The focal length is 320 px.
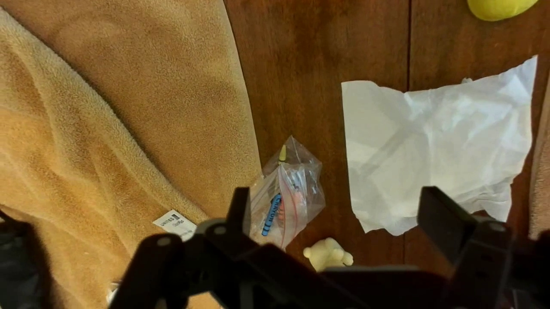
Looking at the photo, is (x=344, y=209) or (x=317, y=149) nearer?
(x=317, y=149)

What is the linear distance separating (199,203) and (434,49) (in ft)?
1.056

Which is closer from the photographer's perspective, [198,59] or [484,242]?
[484,242]

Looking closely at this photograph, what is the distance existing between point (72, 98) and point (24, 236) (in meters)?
0.225

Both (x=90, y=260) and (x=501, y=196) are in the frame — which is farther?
(x=90, y=260)

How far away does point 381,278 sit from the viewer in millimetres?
93

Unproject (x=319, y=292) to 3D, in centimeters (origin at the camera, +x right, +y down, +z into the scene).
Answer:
(1.0, 3.3, 7.6)

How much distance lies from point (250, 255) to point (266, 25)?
0.278m

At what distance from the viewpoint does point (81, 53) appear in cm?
34.1

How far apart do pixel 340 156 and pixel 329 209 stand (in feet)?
0.252

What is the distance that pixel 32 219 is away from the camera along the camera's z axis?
43.1 cm

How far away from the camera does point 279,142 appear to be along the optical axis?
1.222 feet

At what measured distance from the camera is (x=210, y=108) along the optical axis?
356 millimetres

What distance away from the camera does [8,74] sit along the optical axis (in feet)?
1.035

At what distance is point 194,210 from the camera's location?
389 mm

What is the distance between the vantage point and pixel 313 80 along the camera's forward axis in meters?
0.339

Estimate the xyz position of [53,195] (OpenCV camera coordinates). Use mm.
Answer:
(-279, 49, 394)

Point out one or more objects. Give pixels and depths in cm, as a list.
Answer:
- blue crayon (271, 216): 39.2 cm
